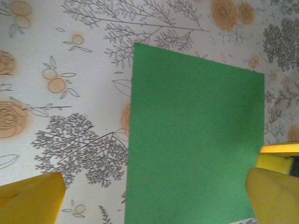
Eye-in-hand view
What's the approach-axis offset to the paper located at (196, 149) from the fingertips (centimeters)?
Approximately 9 centimeters.

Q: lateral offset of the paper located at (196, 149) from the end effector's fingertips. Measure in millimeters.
Approximately 48 millimeters to the right.

